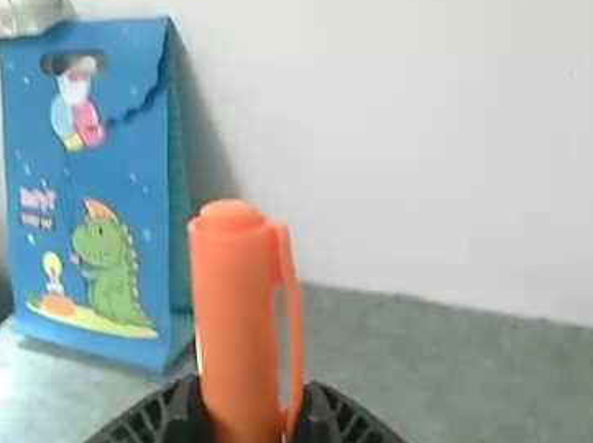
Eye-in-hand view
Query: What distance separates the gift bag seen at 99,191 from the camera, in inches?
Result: 23.6 inches.
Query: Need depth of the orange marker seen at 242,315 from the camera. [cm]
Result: 11.0 centimetres.
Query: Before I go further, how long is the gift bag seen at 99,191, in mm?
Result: 275 millimetres.
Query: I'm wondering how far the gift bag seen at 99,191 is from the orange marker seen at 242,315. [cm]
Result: 51.9 centimetres.
